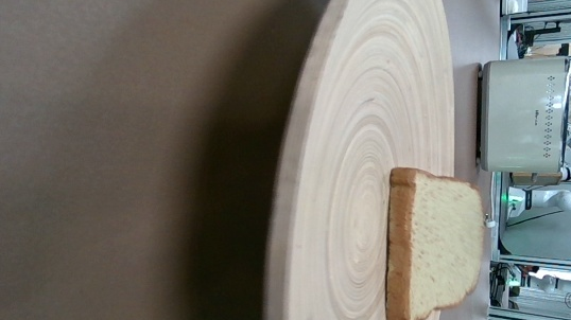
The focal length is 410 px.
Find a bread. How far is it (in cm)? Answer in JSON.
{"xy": [435, 249], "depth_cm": 31.3}
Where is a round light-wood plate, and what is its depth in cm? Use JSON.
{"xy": [371, 112], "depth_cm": 24.0}
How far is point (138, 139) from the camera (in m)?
0.121
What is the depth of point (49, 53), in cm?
9.7
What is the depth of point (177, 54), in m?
0.133
